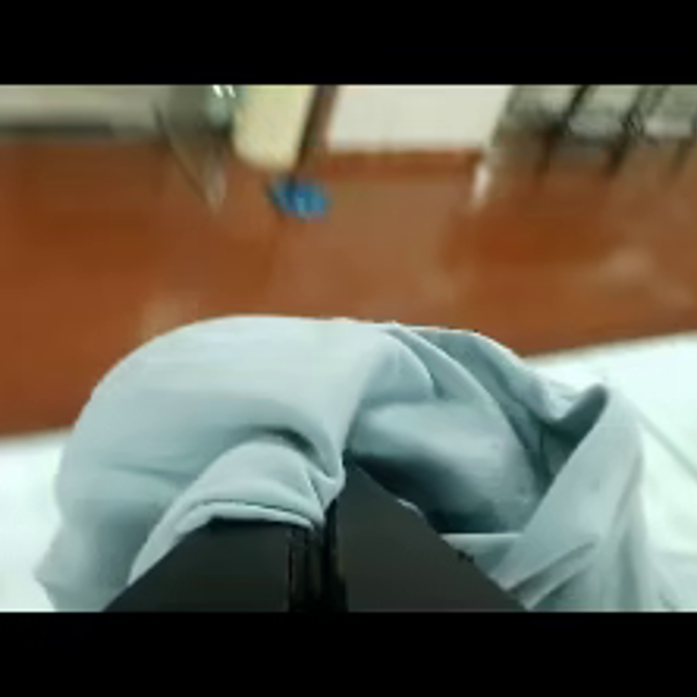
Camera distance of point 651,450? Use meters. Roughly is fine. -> About 0.98 m
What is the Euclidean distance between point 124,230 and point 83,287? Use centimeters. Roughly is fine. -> About 15 cm
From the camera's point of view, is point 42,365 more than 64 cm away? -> Yes
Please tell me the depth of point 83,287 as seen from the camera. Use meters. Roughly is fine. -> About 0.99 m
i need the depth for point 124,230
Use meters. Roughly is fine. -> About 1.11 m
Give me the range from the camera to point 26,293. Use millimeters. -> About 954 mm
